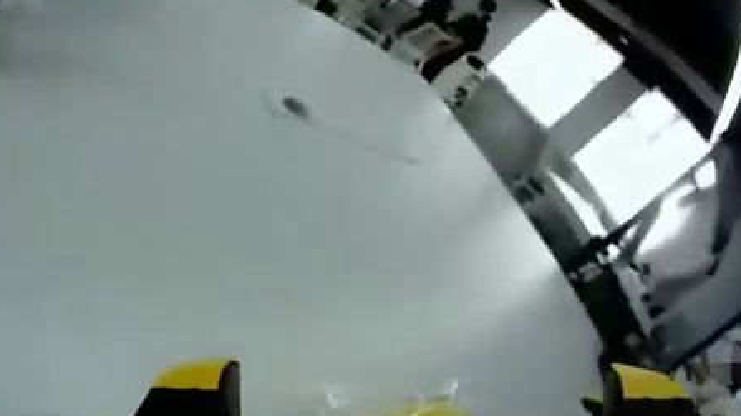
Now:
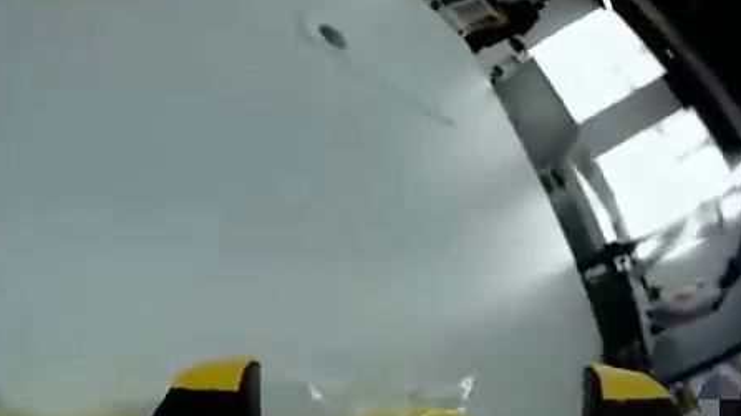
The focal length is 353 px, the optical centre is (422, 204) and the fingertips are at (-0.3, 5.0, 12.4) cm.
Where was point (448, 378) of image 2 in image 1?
[443, 382]
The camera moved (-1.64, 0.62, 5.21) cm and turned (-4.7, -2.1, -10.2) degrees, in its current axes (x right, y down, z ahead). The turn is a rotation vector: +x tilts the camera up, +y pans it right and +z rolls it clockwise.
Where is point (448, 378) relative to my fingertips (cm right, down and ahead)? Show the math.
Same point in image 1: (443, 382)
Lens distortion: too large to triangulate
Depth by eye ≈ 24.8 cm
Right of the camera ≈ 2.0 cm
Down from the camera ≈ 13.5 cm
From the fingertips = (right, down, depth) - fingertips = (2.0, 13.5, 24.8) - (-0.3, 5.0, 12.4) = (2.3, 8.5, 12.4) cm
Would the fingertips close on that exact spot? no
